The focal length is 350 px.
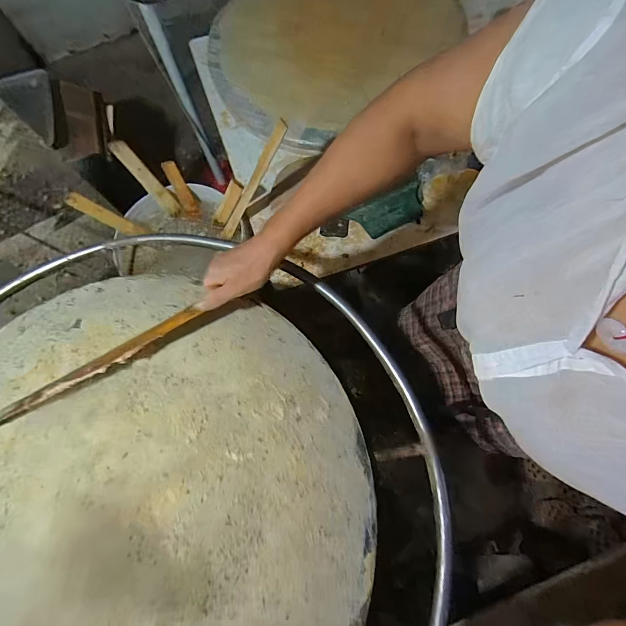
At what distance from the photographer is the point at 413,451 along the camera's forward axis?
0.469m

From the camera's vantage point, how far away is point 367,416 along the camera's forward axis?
1.278 meters

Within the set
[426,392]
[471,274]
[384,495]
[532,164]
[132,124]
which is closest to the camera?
[532,164]

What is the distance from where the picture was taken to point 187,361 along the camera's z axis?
19.74 inches

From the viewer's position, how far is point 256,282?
17.63 inches

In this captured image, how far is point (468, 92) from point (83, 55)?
104.93 inches

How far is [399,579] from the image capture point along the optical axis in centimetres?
103.7

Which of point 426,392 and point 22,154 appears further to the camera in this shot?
point 426,392

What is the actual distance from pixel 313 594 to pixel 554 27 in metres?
0.546

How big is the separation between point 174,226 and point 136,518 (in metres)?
0.630

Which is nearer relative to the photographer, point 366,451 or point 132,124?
point 366,451

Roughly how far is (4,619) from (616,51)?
29.20 inches

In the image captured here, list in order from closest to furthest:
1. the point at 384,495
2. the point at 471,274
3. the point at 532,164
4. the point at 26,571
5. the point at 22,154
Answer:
1. the point at 532,164
2. the point at 471,274
3. the point at 26,571
4. the point at 22,154
5. the point at 384,495

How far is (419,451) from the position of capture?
46.9cm

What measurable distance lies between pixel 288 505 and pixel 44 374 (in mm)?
389

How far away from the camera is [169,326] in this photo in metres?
0.470

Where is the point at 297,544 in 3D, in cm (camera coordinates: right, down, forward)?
(-1.8, 27.8, 42.5)

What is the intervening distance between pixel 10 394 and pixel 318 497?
1.478 feet

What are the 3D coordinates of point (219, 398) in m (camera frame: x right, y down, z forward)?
(-0.127, 0.117, 0.482)

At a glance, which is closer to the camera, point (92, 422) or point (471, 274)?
point (471, 274)

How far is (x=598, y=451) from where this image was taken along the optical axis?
0.792ft

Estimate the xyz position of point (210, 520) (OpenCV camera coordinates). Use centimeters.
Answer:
(-12.6, 25.5, 43.6)

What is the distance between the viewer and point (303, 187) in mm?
399
